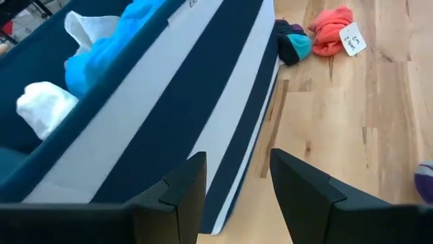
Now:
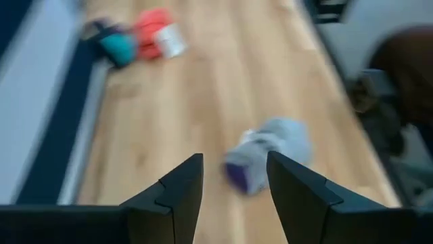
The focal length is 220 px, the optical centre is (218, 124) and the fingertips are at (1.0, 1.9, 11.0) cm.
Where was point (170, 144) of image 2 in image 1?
[342, 140]
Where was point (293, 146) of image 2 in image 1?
out of view
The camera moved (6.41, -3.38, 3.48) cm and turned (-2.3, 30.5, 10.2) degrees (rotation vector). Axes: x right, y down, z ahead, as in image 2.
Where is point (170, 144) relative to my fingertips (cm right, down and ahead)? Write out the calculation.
In image 1: (342, 140)
Lens distortion: small
Corrected for the turn = (342, 140) rotated by (2.3, -30.5, -10.2) degrees = (214, 120)
Parallax in x = 214 - 170 = 44 px
Pixels from centre = 214 - 218 = -4 px
Depth = (focal length × move right - pixels from centre × move ahead) / parallax = (220 × 6.41 - (-4) × 3.48) / 44 = (1410.2 - (-13.92)) / 44 = 1424.12 / 44 = 32.4 cm
Right of the camera = (x - centre x) × depth / focal length = (170 - 218) × 32.4 / 220 = -7.1 cm
Down from the camera = (y - centre y) × depth / focal length = (144 - 124) × 32.4 / 220 = 2.9 cm
Offset = (right, down, depth) - fingertips = (-7.1, 2.9, 32.4) - (1.0, 1.9, 11.0) = (-8.1, 1.0, 21.4) cm
Between the fingers? no
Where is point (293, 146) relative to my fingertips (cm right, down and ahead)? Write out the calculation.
In image 1: out of view, so can't triangulate
Depth by eye ≈ 26.1 cm
Right of the camera = (x - centre x) × depth / focal length = (293 - 218) × 26.1 / 220 = 8.9 cm
Down from the camera = (y - centre y) × depth / focal length = (146 - 124) × 26.1 / 220 = 2.6 cm
Offset = (right, down, depth) - fingertips = (8.9, 2.6, 26.1) - (1.0, 1.9, 11.0) = (7.9, 0.7, 15.1) cm
Between the fingers? no
